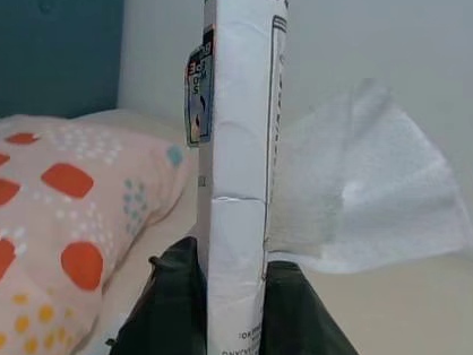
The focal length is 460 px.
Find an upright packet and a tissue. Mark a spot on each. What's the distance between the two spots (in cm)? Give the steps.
Upright packet: at (241, 159), depth ≈ 6.8 cm
Tissue: at (364, 187), depth ≈ 10.6 cm
Difference in the image plane ≈ 3.4 cm
Depth difference = 10.6 − 6.8 = 3.8 cm
Distance = √(difference in the image plane² + depth difference²) = √(3.4² + 3.8²) = 5.1 cm
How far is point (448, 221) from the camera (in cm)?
10.4
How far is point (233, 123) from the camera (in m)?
0.068
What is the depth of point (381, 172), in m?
0.106
